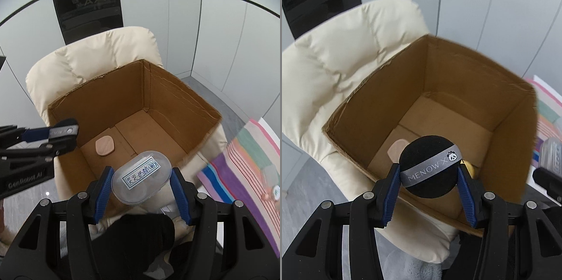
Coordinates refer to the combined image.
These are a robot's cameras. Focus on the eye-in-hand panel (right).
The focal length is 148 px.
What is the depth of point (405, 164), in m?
0.114
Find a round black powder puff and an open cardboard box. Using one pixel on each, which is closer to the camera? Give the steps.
Round black powder puff: pixel (428, 155), depth ≈ 11.6 cm
Open cardboard box: pixel (477, 69), depth ≈ 30.1 cm
Depths: 11.6 < 30.1
Answer: round black powder puff
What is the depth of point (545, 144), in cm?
11.5
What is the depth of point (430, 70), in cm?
37.2
